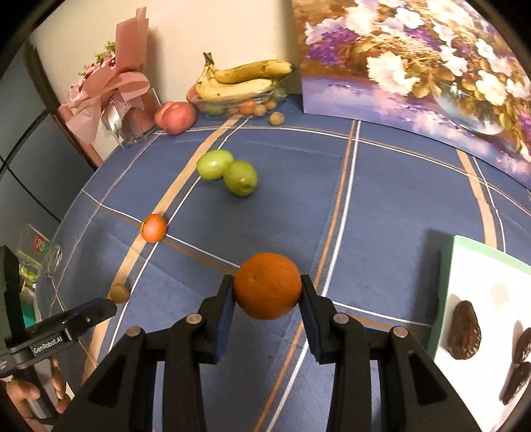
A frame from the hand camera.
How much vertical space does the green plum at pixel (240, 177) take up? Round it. 3 cm
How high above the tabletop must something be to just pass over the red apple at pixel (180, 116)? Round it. 5 cm
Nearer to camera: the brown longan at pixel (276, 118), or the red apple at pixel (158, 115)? The brown longan
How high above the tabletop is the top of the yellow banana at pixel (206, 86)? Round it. 9 cm
